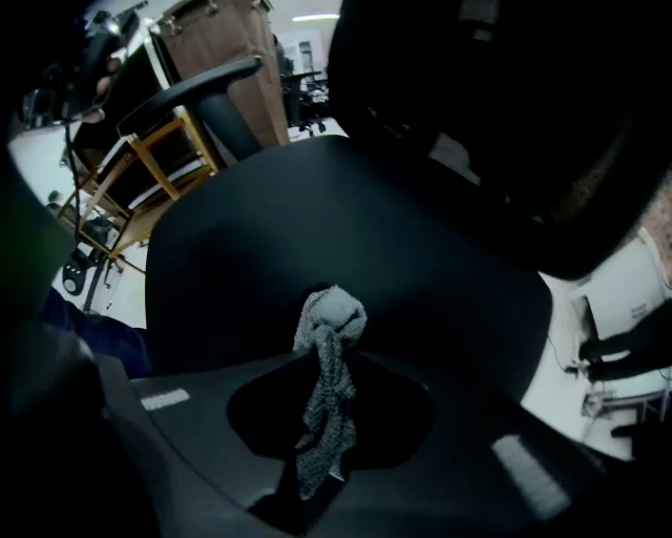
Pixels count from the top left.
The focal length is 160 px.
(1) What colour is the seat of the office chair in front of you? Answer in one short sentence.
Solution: The seat of the office chair is black.
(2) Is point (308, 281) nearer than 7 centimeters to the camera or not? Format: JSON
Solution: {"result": false}
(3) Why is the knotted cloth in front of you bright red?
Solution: It's not red; it's grey.
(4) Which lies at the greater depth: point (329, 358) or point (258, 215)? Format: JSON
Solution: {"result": "point (258, 215)"}
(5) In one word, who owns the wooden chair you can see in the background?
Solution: Unknown
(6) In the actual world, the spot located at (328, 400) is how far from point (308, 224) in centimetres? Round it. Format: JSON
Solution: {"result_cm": 16}
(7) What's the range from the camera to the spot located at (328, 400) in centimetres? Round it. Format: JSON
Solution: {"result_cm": 8}
